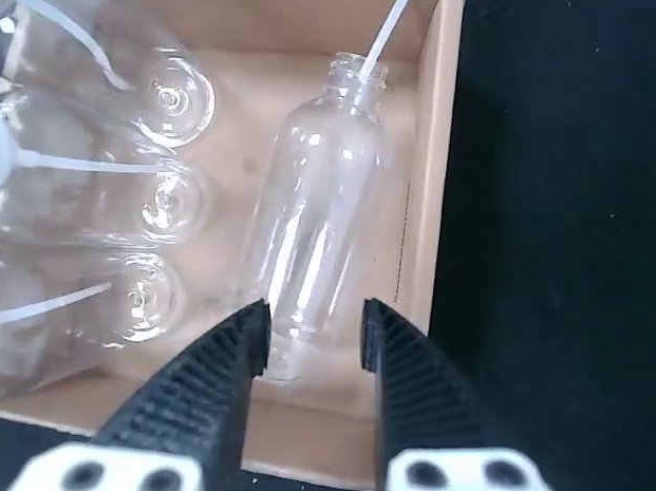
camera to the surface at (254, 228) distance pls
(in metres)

0.200 metres.

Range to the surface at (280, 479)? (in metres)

0.206 metres.

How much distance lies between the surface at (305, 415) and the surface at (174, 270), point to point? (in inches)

3.2 inches.

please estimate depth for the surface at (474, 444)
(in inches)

3.3 inches.

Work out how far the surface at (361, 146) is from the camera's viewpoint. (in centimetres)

18.4 centimetres.

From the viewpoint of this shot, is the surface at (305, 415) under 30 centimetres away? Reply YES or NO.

YES.

